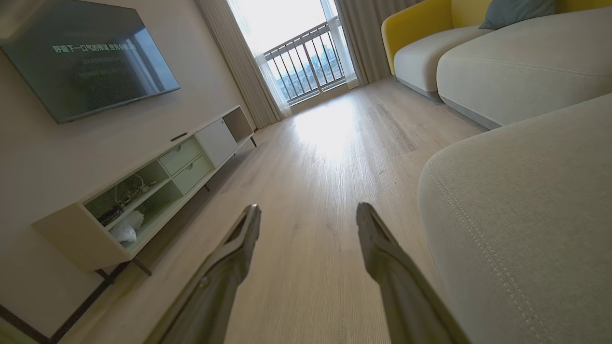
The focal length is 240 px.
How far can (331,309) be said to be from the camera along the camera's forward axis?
0.665 metres

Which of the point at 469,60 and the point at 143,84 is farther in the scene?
the point at 143,84

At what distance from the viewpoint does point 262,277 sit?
2.920ft

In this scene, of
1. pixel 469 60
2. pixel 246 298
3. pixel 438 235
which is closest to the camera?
pixel 438 235

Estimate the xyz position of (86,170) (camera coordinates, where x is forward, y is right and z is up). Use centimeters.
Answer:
(135.2, -127.0, 1.1)

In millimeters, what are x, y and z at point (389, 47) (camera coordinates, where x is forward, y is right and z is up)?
(2536, 890, 1321)

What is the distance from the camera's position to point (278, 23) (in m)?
3.352

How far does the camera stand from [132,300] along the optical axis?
3.689ft

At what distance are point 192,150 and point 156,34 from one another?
143.4cm

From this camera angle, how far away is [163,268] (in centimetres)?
127.1

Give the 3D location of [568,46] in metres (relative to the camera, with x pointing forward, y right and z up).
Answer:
(0.643, 0.746, 0.358)

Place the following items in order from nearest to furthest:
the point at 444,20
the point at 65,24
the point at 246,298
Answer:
the point at 246,298 → the point at 65,24 → the point at 444,20

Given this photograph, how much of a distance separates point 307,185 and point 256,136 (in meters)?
2.165

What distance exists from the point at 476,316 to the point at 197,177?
177.5 centimetres

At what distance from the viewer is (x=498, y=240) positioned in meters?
0.265

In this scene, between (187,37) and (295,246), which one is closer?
(295,246)

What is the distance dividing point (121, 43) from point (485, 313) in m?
2.486

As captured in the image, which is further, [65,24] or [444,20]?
[444,20]

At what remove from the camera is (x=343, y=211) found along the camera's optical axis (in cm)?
104.4

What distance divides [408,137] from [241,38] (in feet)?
9.651

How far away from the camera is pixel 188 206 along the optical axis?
1.962 meters

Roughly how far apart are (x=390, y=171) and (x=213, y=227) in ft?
3.505

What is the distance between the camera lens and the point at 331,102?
3291 mm
